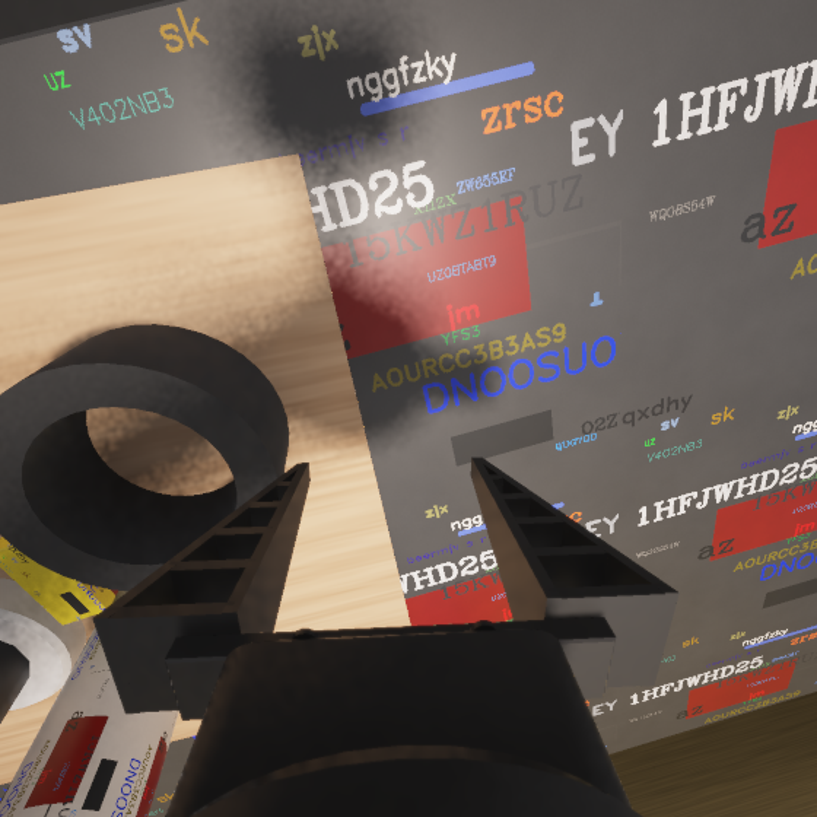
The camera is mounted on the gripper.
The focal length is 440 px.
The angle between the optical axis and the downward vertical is 28°.
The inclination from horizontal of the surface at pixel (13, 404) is 0°.
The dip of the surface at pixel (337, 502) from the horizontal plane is 0°.
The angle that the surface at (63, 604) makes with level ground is 0°.
